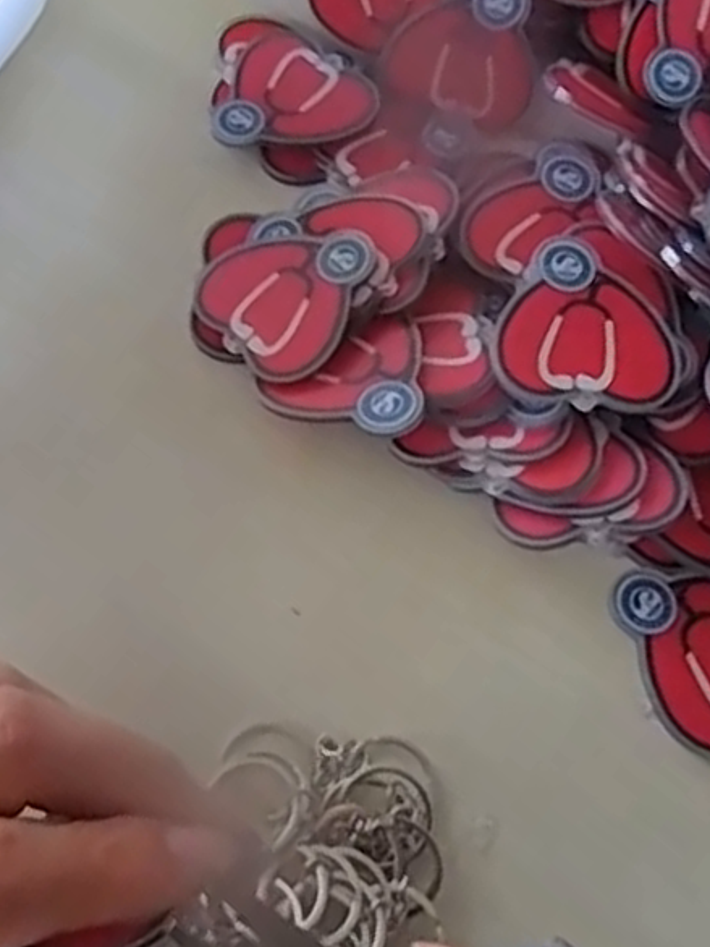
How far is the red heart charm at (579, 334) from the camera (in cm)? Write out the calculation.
Edges: (489, 346), (688, 346)
Physical size ≈ 5.8 cm
Size in the image = 688 − 489 = 199 px
Focal length ≈ 1070 px
Depth = focal length × physical size / size in the image = 1070 × 5.8 / 199 = 31.2 cm
